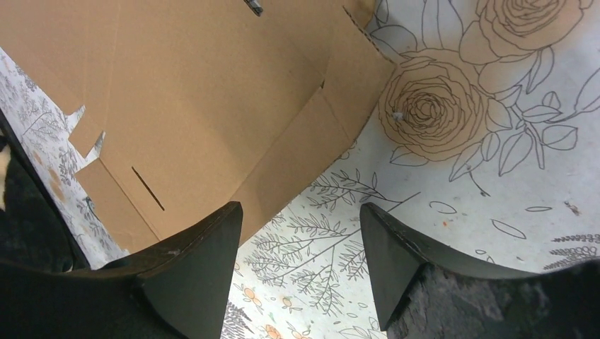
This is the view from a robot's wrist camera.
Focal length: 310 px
which of point (497, 234) and point (174, 142) does the camera see from farther away
Point (174, 142)

Range to point (56, 204)?
About 48.9 cm

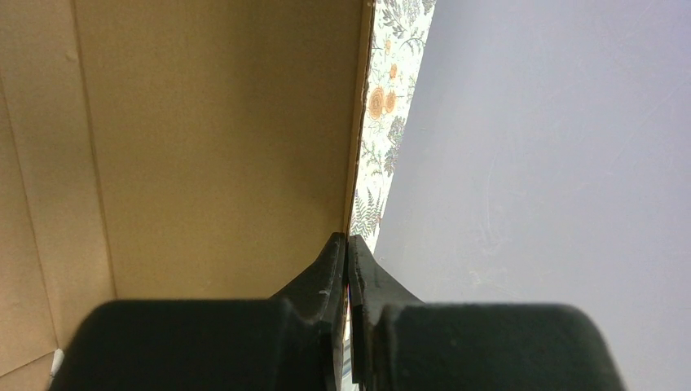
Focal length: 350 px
which of point (467, 47) and point (187, 186) does the camera see from farther away
Point (467, 47)

Range to point (452, 119)?
About 56.3 cm

